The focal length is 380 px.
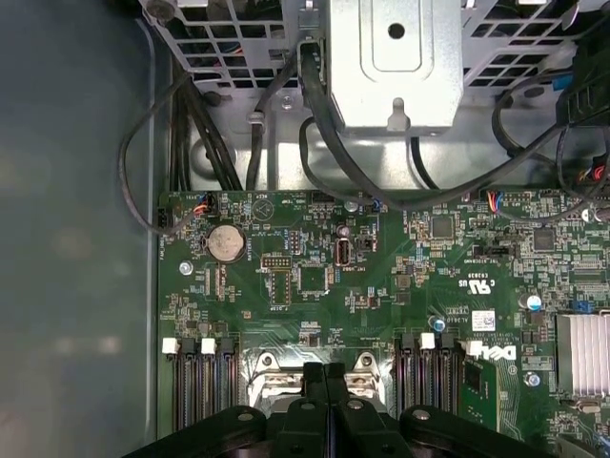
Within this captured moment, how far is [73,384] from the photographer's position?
0.465 ft

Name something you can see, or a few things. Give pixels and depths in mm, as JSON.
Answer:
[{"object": "motherboard", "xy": [381, 287], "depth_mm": 214}, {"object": "coin battery", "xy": [226, 243], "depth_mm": 210}, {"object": "metal drive cage", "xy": [396, 57], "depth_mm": 136}]

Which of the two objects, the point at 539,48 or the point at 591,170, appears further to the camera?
the point at 591,170

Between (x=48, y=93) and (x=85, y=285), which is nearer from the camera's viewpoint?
(x=48, y=93)

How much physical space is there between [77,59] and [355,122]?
108 millimetres

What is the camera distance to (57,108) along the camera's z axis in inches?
5.14

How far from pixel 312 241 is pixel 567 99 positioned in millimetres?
139

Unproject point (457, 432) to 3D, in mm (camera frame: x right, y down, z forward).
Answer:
(41, 53, 99)

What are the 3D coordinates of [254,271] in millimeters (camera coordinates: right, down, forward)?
(-28, 22, 215)

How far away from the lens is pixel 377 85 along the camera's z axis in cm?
13.6

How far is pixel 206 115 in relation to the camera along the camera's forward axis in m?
0.223

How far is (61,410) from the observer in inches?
5.28

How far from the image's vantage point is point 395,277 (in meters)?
0.214

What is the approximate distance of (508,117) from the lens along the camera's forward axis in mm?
231

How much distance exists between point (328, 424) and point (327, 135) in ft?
0.339

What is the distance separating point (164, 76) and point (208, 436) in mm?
200

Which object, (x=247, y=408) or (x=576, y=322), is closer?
(x=247, y=408)

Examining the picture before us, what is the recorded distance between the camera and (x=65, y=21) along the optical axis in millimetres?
135
